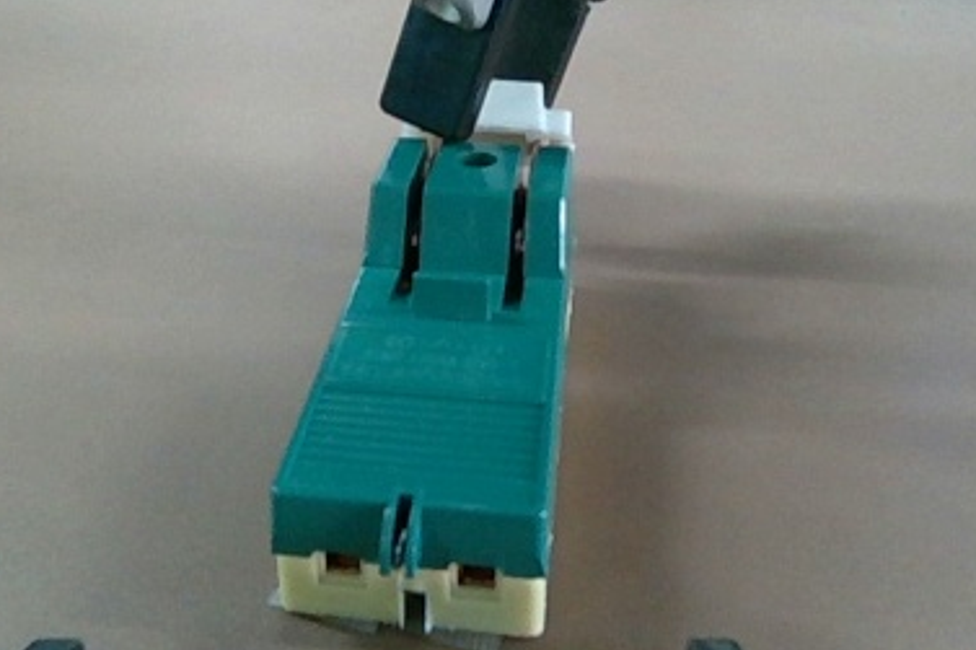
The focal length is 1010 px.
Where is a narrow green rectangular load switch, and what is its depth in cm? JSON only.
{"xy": [415, 490], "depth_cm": 15.6}
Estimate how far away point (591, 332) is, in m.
0.247
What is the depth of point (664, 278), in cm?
27.0
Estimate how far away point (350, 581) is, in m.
0.161
